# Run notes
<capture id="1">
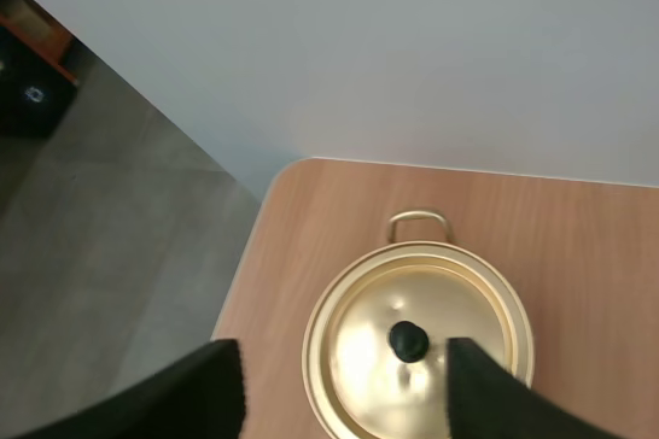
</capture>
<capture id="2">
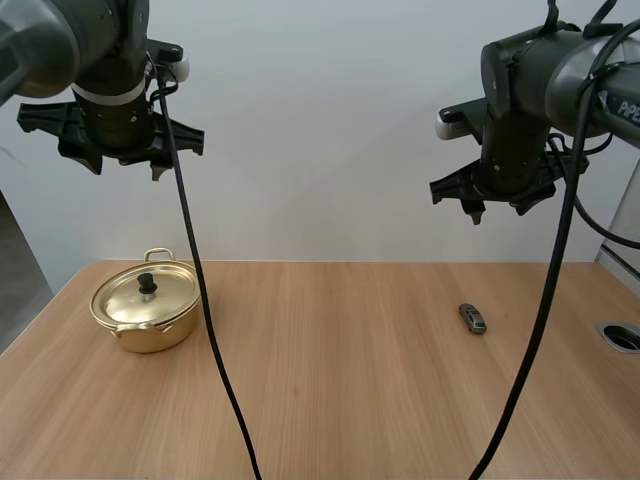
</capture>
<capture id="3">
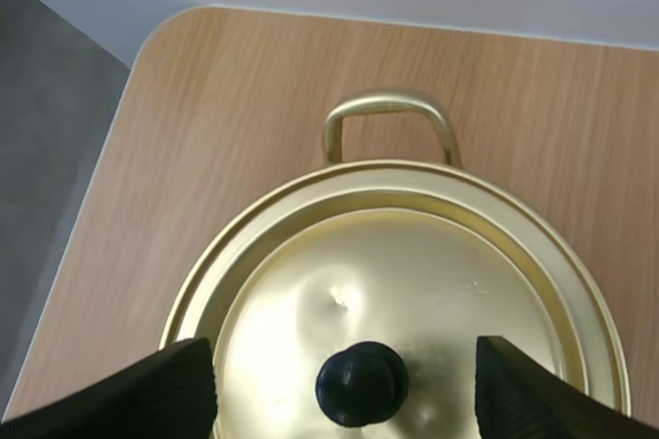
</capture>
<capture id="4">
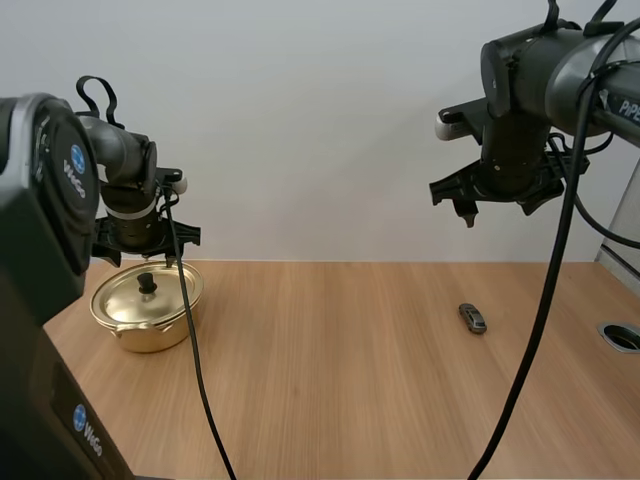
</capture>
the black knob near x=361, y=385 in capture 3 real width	3.1 centimetres
